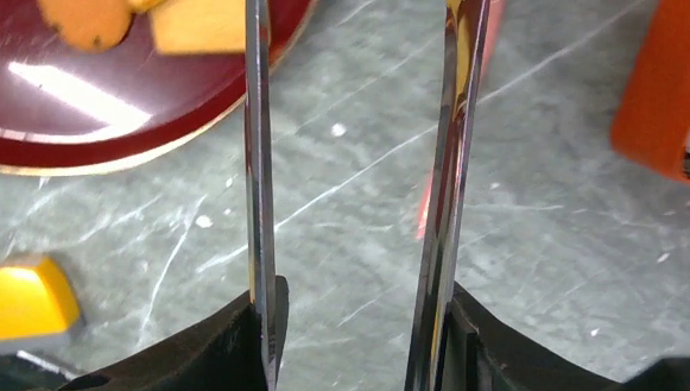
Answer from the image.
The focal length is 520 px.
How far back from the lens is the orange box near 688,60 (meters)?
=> roughly 0.237 m
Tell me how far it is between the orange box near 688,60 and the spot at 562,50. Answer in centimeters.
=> roughly 6.2 cm
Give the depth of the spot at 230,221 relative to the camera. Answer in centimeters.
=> roughly 30.7 cm
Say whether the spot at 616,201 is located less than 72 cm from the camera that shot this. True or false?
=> true
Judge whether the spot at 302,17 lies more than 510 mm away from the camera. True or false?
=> false
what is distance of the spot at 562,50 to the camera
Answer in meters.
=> roughly 0.278 m
